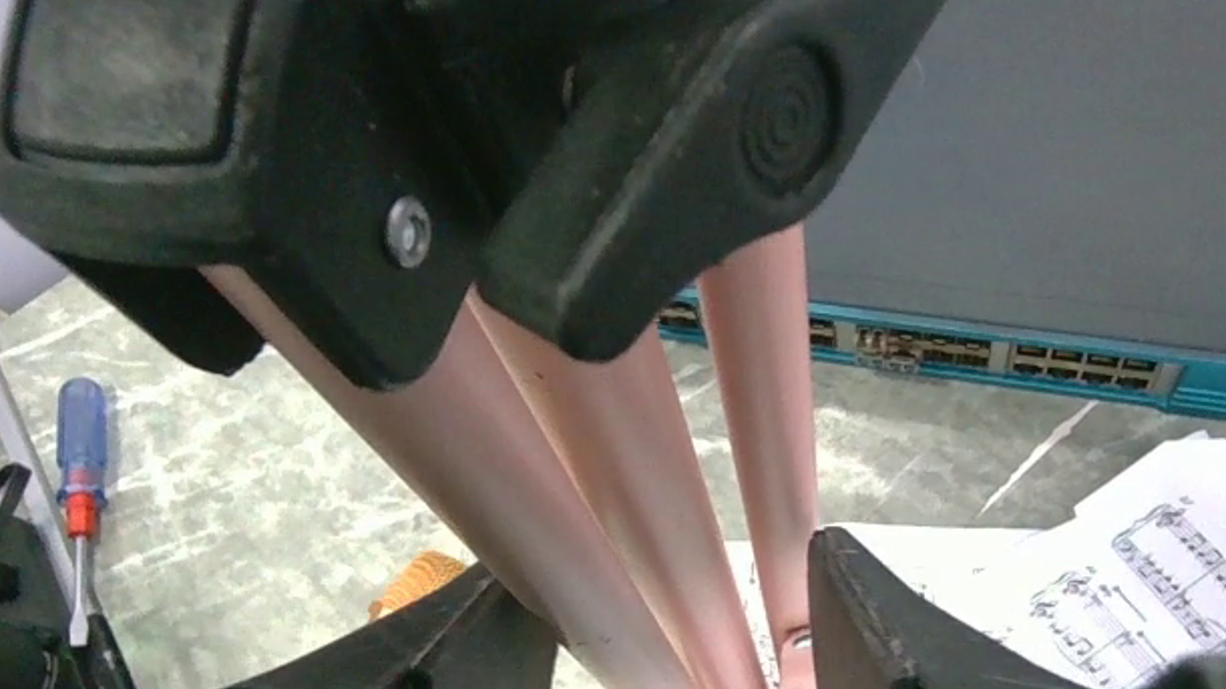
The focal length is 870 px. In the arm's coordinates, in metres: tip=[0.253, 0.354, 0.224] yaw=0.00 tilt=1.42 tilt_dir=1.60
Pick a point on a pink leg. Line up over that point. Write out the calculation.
Pink leg: pixel (571, 579)
Spot straight below the gripper: (687, 543)
Gap right in the image ≈ -0.006 m
Gap up in the image ≈ -0.020 m
Image right, in the arm's axes = (cos(yaw), sin(yaw)) = (cos(0.00), sin(0.00)) = (1.000, 0.000)
Image up, in the arm's axes = (-sin(yaw), cos(yaw)) = (0.000, 1.000)
Move = gap right * image right + gap up * image up = -0.006 * (1.000, 0.000) + (-0.020) * (0.000, 1.000) = (-0.006, -0.020) m
New position = tip + move = (0.253, 0.354) + (-0.006, -0.020) = (0.247, 0.334) m
Length of the move = sqrt((-0.006)^2 + (-0.020)^2) = 0.021 m
Lined up to begin with (within 0.02 m)? 0.021 >= 0.02, so no
